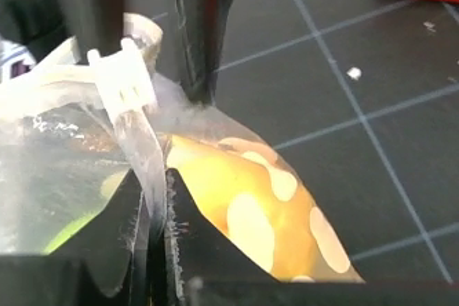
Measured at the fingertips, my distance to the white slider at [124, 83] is 30 mm.
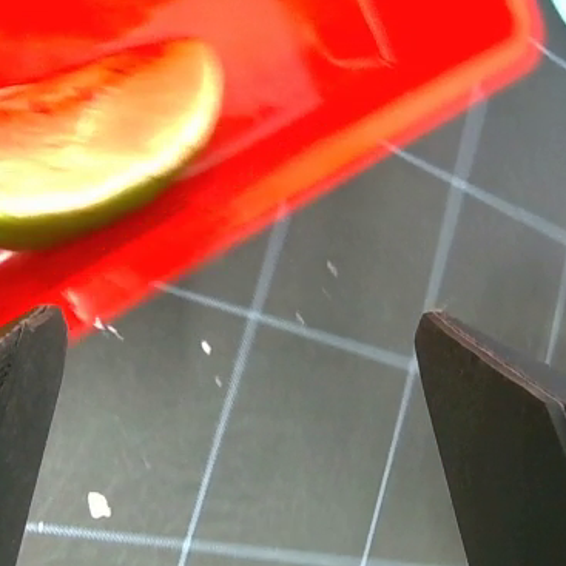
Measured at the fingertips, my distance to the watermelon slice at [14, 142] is 114 mm.
